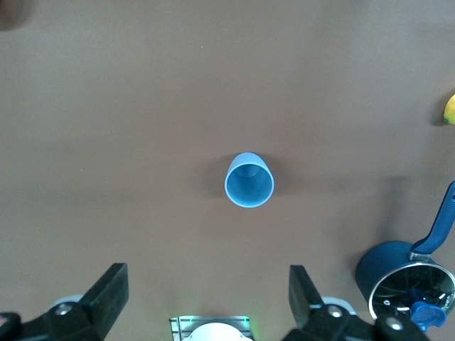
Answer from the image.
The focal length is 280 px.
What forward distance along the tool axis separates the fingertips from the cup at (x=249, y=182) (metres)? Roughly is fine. 0.36
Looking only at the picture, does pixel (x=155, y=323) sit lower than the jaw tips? yes
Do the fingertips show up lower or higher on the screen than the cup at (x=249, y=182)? lower
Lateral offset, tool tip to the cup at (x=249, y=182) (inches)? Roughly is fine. right: 2
